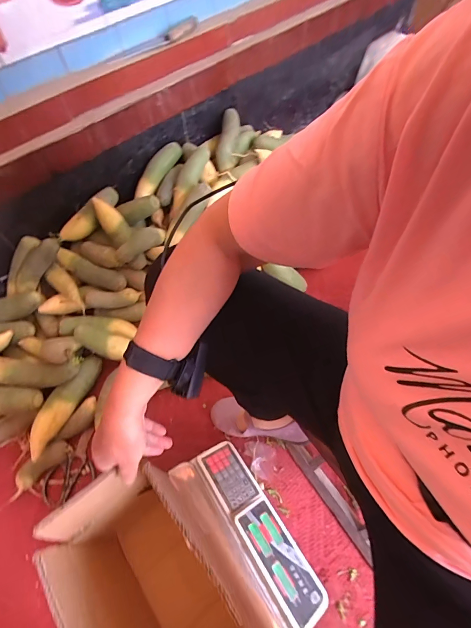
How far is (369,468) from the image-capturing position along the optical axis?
323 millimetres

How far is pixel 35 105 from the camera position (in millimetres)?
701

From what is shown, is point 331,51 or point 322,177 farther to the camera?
point 331,51

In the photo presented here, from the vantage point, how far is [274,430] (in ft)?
2.136

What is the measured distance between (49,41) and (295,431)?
1032 millimetres

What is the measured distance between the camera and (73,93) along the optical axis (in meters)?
0.728

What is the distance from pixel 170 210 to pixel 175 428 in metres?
0.607

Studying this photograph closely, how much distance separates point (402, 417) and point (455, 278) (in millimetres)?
111

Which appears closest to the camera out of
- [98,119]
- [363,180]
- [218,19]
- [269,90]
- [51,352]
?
[363,180]

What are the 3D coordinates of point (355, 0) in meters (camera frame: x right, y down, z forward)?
(0.401, -1.050, 1.088)

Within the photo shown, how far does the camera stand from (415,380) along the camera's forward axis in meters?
0.228

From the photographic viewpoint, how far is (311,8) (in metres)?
0.977

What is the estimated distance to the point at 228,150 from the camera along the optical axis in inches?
39.90

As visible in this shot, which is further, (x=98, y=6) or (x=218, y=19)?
(x=218, y=19)

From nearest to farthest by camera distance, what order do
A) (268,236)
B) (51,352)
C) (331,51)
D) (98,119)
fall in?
(268,236) < (51,352) < (98,119) < (331,51)

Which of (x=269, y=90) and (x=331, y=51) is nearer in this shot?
(x=269, y=90)

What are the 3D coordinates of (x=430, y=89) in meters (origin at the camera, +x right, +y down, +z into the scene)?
(0.098, -0.114, 0.166)

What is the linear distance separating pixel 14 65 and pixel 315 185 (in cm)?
82.5

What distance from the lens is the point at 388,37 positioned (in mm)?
1331

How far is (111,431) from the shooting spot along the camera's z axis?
0.334m

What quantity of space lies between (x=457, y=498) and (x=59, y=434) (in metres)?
0.765

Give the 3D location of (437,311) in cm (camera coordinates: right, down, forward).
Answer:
(12.4, -0.2, 20.4)

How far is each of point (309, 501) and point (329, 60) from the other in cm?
163.8
